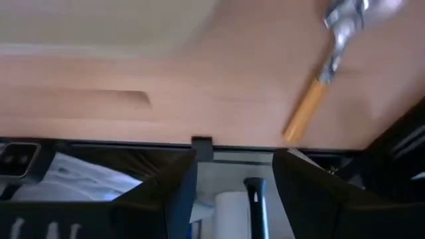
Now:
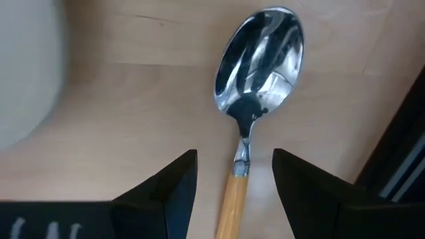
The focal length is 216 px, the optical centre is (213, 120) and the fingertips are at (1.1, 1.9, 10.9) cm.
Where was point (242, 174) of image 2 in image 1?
[326, 81]
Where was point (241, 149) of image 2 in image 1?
[329, 60]
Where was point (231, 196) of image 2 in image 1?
[310, 98]
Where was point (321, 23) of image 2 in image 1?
out of view
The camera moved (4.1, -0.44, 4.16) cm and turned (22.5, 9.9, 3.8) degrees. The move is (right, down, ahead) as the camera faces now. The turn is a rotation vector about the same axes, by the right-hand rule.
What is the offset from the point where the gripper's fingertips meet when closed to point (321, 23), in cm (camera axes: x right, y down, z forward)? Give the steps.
In image 1: out of view, so can't triangulate
Depth ≈ 9.6 cm
Right of the camera = (x − centre x) × depth ÷ focal length = (321 − 213) × 9.6 ÷ 216 = 4.8 cm
Down from the camera = (y − centre y) × depth ÷ focal length = (23 − 120) × 9.6 ÷ 216 = -4.3 cm
From the fingertips = (right, down, depth) − fingertips = (4.8, -4.3, 9.6) − (1.1, 1.9, 10.9) = (3.7, -6.2, -1.3) cm
If I closed now, would that point be between the fingertips? no
